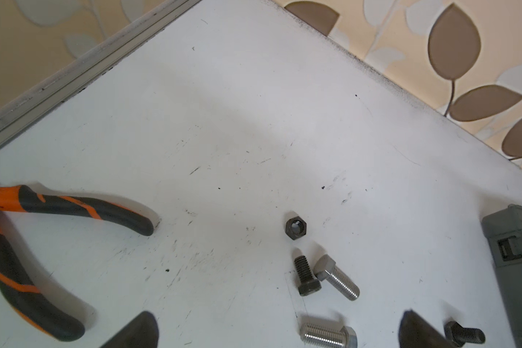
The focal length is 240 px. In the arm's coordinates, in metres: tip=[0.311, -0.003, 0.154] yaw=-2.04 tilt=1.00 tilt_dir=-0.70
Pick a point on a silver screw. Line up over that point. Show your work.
Silver screw: pixel (327, 271)
Where the gripper would land: (223, 328)
Offset right in the picture ≈ 0.094 m
Offset up in the picture ≈ 0.045 m
Picture right, in the arm's axes = (cos(yaw), sin(yaw)) = (cos(-2.04), sin(-2.04)) = (-0.452, -0.892)
Picture up, in the arm's axes = (-sin(yaw), cos(yaw)) = (0.892, -0.452)
Move = offset right * picture right + offset up * picture up = 0.094 * (-0.452, -0.892) + 0.045 * (0.892, -0.452) = (-0.002, -0.104) m
New position = tip + move = (0.311, -0.003) + (-0.002, -0.104) = (0.309, -0.107) m
Length of the move = sqrt((-0.002)^2 + (-0.104)^2) = 0.104 m
Already lined up (within 0.02 m)? 0.104 >= 0.02, so no
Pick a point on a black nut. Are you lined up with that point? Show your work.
Black nut: pixel (296, 226)
Where the gripper would land: (223, 328)
Offset right in the picture ≈ 0.069 m
Offset up in the picture ≈ 0.092 m
Picture right, in the arm's axes = (cos(yaw), sin(yaw)) = (cos(-2.04), sin(-2.04)) = (-0.452, -0.892)
Picture up, in the arm's axes = (-sin(yaw), cos(yaw)) = (0.892, -0.452)
Move = offset right * picture right + offset up * picture up = 0.069 * (-0.452, -0.892) + 0.092 * (0.892, -0.452) = (0.051, -0.103) m
New position = tip + move = (0.311, -0.003) + (0.051, -0.103) = (0.362, -0.106) m
Length of the move = sqrt(0.051^2 + (-0.103)^2) = 0.115 m
Lined up (within 0.02 m)? 0.115 >= 0.02, so no
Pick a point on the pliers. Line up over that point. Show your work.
Pliers: pixel (3, 270)
Where the gripper would land: (223, 328)
Offset right in the picture ≈ -0.160 m
Offset up in the picture ≈ 0.034 m
Picture right, in the arm's axes = (cos(yaw), sin(yaw)) = (cos(-2.04), sin(-2.04)) = (-0.452, -0.892)
Picture up, in the arm's axes = (-sin(yaw), cos(yaw)) = (0.892, -0.452)
Move = offset right * picture right + offset up * picture up = -0.160 * (-0.452, -0.892) + 0.034 * (0.892, -0.452) = (0.103, 0.127) m
New position = tip + move = (0.311, -0.003) + (0.103, 0.127) = (0.414, 0.124) m
Length of the move = sqrt(0.103^2 + 0.127^2) = 0.164 m
Already lined up (within 0.02 m)? 0.164 >= 0.02, so no
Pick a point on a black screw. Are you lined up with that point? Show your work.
Black screw: pixel (460, 335)
Where the gripper would land: (223, 328)
Offset right in the picture ≈ 0.253 m
Offset up in the picture ≈ -0.008 m
Picture right, in the arm's axes = (cos(yaw), sin(yaw)) = (cos(-2.04), sin(-2.04)) = (-0.452, -0.892)
Picture up, in the arm's axes = (-sin(yaw), cos(yaw)) = (0.892, -0.452)
Move = offset right * picture right + offset up * picture up = 0.253 * (-0.452, -0.892) + (-0.008) * (0.892, -0.452) = (-0.121, -0.222) m
New position = tip + move = (0.311, -0.003) + (-0.121, -0.222) = (0.190, -0.225) m
Length of the move = sqrt((-0.121)^2 + (-0.222)^2) = 0.253 m
Lined up (within 0.02 m)? 0.253 >= 0.02, so no
